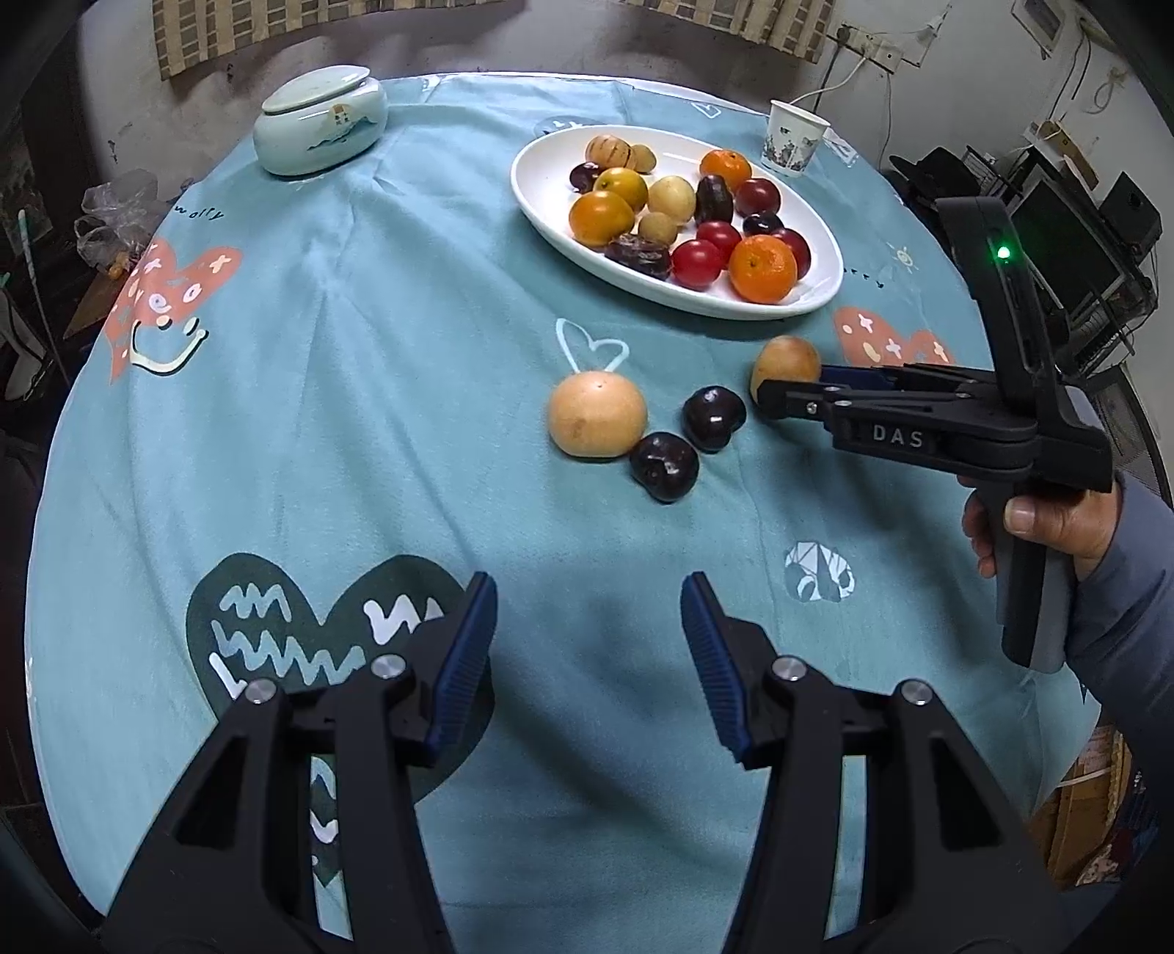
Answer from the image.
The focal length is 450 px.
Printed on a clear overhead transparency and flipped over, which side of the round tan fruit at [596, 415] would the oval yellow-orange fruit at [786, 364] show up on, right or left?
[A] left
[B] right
A

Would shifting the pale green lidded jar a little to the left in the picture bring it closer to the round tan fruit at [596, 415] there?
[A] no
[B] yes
A

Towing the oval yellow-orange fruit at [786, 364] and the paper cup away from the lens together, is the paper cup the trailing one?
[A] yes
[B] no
B

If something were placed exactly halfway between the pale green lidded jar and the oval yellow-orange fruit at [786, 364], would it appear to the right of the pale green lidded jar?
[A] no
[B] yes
B

